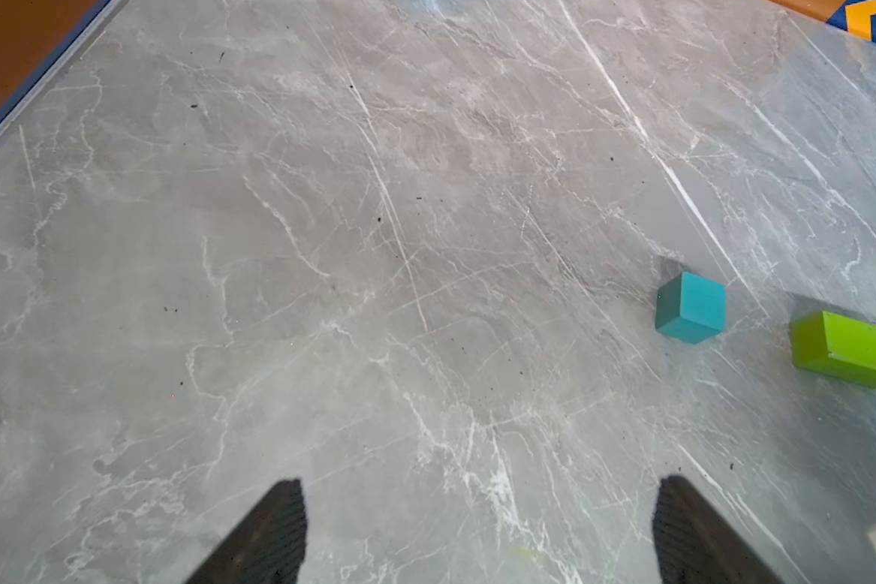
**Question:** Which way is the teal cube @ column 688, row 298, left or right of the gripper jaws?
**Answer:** Right.

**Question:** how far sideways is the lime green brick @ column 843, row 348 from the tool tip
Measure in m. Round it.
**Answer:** Right: 0.23 m.

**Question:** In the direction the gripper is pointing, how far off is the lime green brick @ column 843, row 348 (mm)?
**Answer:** 185 mm.

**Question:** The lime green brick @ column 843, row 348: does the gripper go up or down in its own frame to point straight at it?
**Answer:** Down.

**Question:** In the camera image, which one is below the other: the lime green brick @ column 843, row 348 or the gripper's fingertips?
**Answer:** The gripper's fingertips.

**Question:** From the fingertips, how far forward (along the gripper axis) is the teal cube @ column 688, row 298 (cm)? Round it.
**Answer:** 19 cm.

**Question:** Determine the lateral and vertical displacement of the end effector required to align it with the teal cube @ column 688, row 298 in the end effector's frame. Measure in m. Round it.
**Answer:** Right: 0.13 m, then down: 0.09 m.

